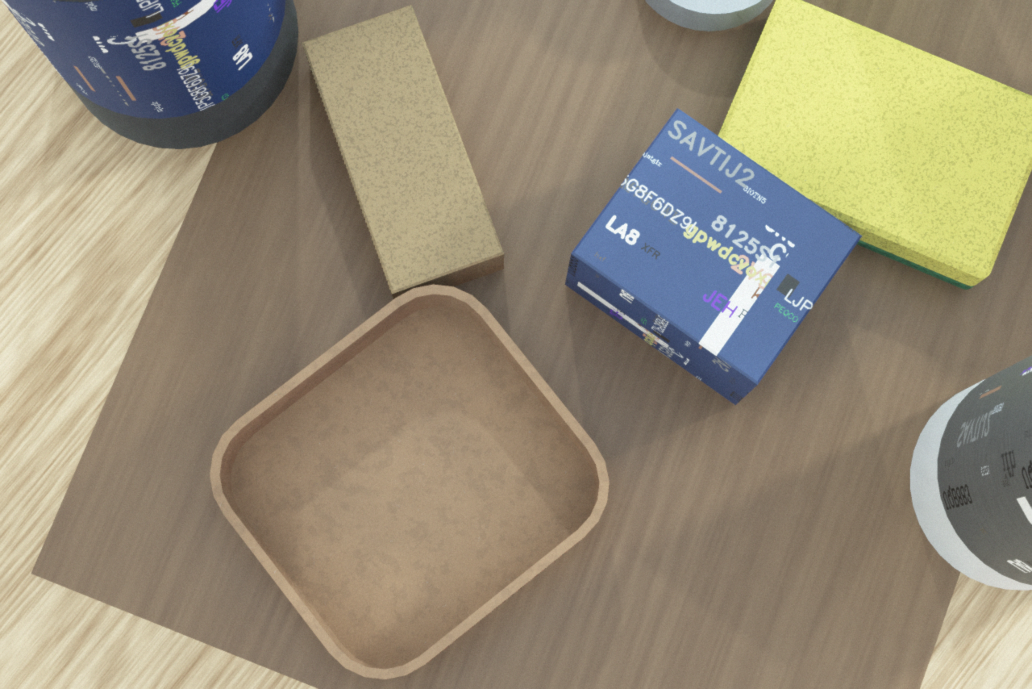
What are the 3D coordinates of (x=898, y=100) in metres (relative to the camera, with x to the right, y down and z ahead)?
(0.137, -0.087, 0.631)

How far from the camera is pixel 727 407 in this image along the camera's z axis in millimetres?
637

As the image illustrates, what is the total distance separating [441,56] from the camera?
65.7cm

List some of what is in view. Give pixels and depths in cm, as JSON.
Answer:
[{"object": "box", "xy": [709, 257], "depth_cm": 58.9}, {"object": "sponge", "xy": [886, 139], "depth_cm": 62.9}]

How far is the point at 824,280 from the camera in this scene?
1.929ft

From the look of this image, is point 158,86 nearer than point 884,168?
Yes

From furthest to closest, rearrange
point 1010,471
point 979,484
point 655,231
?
point 655,231, point 979,484, point 1010,471

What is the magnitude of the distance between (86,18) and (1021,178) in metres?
0.327

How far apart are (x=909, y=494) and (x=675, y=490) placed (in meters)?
0.084

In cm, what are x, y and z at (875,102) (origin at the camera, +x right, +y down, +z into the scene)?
(12.9, -8.6, 63.1)

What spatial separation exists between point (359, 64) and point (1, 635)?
23.8 cm

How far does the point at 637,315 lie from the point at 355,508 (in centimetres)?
12.1

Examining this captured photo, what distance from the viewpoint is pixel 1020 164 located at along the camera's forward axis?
628mm

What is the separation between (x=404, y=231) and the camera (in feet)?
2.028

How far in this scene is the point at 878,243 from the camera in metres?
0.634

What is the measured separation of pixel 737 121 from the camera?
0.629m

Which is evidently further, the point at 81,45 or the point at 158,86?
the point at 158,86

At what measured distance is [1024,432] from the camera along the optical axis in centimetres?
49.7
